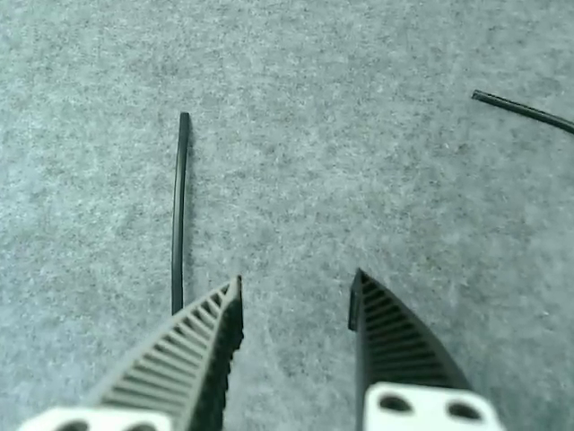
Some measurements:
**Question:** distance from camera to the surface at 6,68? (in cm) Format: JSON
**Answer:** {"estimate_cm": 26.3}

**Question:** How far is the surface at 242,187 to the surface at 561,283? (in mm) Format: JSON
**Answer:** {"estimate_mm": 166}

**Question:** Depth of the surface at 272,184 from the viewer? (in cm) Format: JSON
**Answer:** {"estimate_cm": 22.2}

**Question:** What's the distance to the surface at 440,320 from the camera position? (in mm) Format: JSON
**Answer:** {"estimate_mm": 193}

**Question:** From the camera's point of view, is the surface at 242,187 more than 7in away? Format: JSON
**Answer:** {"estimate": true}

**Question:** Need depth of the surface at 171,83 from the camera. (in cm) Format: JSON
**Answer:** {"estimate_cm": 25.0}

